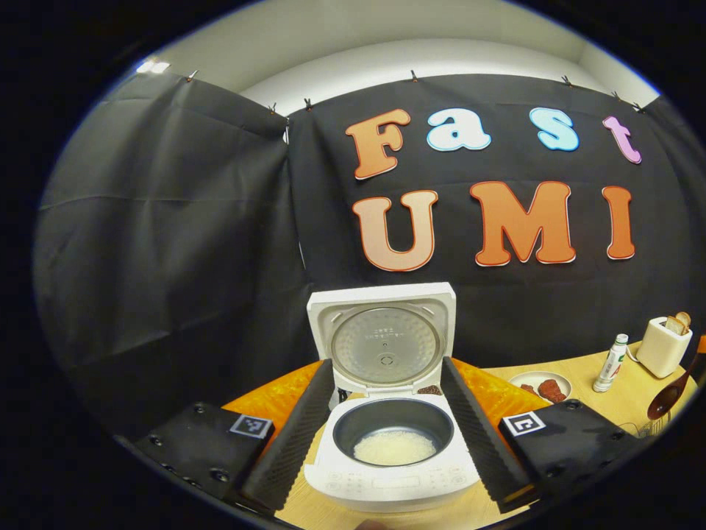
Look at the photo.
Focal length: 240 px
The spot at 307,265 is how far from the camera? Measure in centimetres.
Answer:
Its depth is about 113.5 centimetres.
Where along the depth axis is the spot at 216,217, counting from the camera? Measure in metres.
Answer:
0.689 metres or so.
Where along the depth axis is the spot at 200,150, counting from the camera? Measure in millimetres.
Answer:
It's about 616 millimetres away.
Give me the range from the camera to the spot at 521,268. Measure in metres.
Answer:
Approximately 0.616 metres.
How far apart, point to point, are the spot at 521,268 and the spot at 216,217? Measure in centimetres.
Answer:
Just about 102.3 centimetres.
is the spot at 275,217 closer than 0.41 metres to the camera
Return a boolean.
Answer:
false
